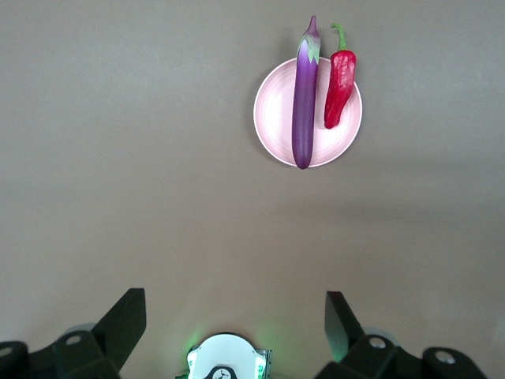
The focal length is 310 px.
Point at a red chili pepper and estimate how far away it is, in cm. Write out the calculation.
Pixel: (341, 87)
Edge pixels: (337, 125), (344, 36)
Size in pixels = √((344 − 337)² + (125 − 36)²) = 89 px
Physical size ≈ 14.5 cm
Distance from the camera = focal length × physical size ÷ size in pixels = 310 × 14.5 ÷ 89 = 50.5 cm
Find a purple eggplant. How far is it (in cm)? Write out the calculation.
Pixel: (308, 61)
Edge pixels: (300, 167), (310, 21)
Size in pixels = √((310 − 300)² + (167 − 21)²) = 146 px
Physical size ≈ 24.2 cm
Distance from the camera = focal length × physical size ÷ size in pixels = 310 × 24.2 ÷ 146 = 51.4 cm
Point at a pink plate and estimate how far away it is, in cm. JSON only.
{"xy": [274, 98], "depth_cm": 56.8}
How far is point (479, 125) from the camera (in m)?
0.582
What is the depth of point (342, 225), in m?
0.644
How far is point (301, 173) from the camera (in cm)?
61.7
